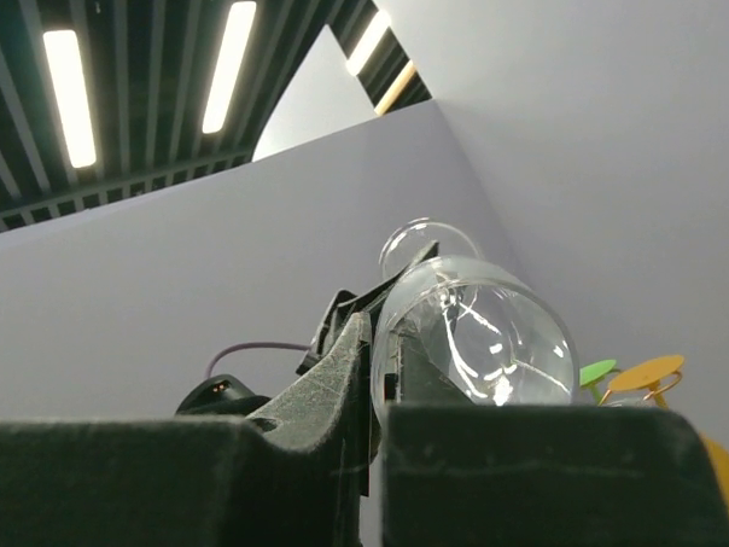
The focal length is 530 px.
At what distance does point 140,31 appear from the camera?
102.25 inches

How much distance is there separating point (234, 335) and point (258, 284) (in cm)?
9.6

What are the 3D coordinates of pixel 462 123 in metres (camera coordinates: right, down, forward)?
(0.202, -0.306, 1.051)

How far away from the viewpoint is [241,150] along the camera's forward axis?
377.3cm

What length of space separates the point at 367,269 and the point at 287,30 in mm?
2513

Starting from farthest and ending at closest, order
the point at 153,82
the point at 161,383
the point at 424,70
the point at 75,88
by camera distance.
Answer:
the point at 153,82 → the point at 75,88 → the point at 424,70 → the point at 161,383

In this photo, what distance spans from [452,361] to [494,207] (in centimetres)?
95.3

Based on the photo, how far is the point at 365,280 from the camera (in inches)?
38.27

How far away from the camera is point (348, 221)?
99.5 cm

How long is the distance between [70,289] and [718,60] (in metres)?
0.968

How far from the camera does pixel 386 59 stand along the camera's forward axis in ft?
9.263

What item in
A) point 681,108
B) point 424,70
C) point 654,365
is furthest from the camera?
point 424,70

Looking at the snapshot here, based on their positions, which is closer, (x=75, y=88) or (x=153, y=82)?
(x=75, y=88)

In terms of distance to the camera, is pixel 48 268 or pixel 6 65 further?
pixel 6 65

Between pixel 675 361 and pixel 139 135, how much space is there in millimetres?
3280

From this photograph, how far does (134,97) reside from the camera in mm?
2911

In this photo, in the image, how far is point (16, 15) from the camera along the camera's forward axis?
2.263m

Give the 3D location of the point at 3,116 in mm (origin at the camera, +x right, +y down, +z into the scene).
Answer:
(-1723, -753, 2628)

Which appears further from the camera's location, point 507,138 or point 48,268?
point 507,138

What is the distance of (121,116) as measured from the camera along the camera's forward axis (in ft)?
9.809

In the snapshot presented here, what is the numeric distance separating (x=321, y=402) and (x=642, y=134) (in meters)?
0.763

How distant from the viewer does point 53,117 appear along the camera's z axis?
276.6 centimetres

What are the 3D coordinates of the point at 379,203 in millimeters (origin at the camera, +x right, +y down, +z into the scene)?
(31, -136, 1020)
